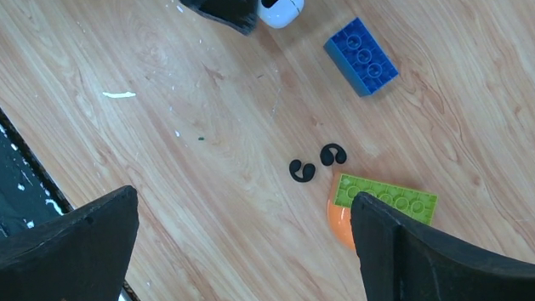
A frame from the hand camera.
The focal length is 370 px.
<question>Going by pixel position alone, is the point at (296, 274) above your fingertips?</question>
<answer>No.</answer>
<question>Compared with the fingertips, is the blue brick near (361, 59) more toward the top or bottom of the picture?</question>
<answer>Top.</answer>
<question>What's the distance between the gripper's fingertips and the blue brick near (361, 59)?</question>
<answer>23.8 cm.</answer>
